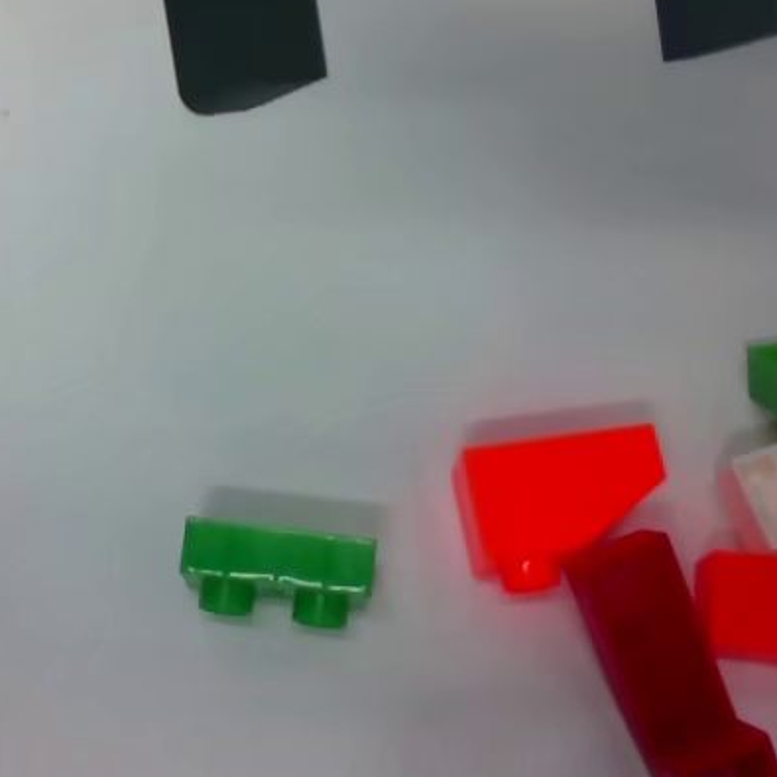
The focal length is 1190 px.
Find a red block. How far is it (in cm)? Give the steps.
Pixel: (754, 595)
Edges: (754, 553), (754, 659)
Size in the image = 659 - 553 = 106 px
Physical size ≈ 1.7 cm
Depth = focal length × physical size / size in the image = 1190 × 1.7 / 106 = 19.1 cm
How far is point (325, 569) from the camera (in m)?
0.195
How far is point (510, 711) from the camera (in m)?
0.196
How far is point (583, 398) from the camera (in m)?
0.214
